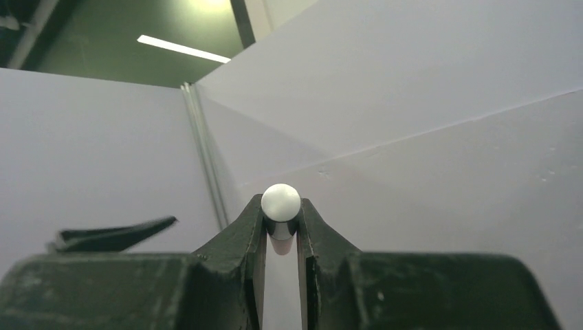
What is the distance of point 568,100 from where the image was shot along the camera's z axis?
17.41 inches

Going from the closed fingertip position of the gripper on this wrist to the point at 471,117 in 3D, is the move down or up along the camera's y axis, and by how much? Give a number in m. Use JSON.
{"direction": "up", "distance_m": 0.108}

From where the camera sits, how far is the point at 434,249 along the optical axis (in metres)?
0.58

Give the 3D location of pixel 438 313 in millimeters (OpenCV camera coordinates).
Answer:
(15, 15, 30)

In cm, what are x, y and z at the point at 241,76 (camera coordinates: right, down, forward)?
(-12.2, -24.3, 78.6)

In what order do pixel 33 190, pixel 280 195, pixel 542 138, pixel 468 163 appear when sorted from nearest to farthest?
pixel 280 195 < pixel 542 138 < pixel 468 163 < pixel 33 190

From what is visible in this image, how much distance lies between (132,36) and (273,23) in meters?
1.38

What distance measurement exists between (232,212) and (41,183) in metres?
0.45

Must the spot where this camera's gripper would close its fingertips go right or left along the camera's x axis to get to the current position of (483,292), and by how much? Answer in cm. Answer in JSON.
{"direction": "right", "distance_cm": 2.4}

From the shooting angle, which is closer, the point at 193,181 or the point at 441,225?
the point at 441,225

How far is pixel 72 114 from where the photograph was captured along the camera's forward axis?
2.087 ft

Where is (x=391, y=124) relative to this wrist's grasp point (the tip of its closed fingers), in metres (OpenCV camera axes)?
(0.211, -0.106, 0.446)

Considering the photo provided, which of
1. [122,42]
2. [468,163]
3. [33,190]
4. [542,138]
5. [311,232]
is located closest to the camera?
[311,232]

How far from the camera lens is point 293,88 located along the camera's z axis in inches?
27.73

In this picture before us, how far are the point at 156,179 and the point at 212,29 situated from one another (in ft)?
3.70

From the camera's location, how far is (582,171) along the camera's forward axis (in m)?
0.44

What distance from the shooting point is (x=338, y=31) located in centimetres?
62.6

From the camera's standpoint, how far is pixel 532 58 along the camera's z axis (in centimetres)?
46.0

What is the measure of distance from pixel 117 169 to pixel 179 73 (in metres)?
1.12

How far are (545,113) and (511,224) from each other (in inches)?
7.38

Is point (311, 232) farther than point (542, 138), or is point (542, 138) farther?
point (542, 138)

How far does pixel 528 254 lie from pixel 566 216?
0.269ft

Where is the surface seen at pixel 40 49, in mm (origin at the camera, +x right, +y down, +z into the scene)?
(-1551, -750, 1846)

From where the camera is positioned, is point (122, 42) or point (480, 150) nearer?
point (480, 150)

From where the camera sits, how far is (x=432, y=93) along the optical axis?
0.55 meters

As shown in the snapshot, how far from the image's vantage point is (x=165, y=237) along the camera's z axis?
2.452 ft

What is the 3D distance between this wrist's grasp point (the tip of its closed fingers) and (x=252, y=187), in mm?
674
